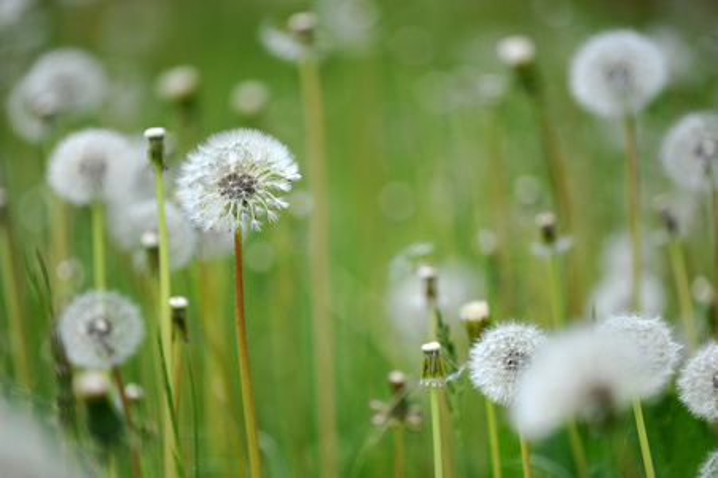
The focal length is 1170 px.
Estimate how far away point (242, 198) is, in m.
0.457
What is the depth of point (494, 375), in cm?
43.6
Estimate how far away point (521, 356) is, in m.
0.435
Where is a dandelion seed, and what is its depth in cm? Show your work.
Position in the image: (578, 381)
Edge pixels: (511, 411), (639, 352)
Span in the image = √((639 − 511)² + (411 − 352)²) = 141 px
Real span ≈ 4.2 cm
Distance = focal length × real span ÷ span in the image = 1170 × 4.2 ÷ 141 = 34.9 cm
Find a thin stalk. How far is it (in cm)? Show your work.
Position in the image: (632, 206)
Edge pixels: (629, 115), (637, 309)
Span in the image = √((637 − 629)² + (309 − 115)²) = 194 px
Real span ≈ 10.3 cm
Distance = focal length × real span ÷ span in the image = 1170 × 10.3 ÷ 194 = 62.1 cm
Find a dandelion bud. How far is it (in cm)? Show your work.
Position in the image: (433, 365)
Edge pixels: (432, 343), (433, 386)
Span in the image = √((433 − 432)² + (386 − 343)²) = 43 px
Real span ≈ 1.6 cm
Distance = focal length × real span ÷ span in the image = 1170 × 1.6 ÷ 43 = 43.5 cm
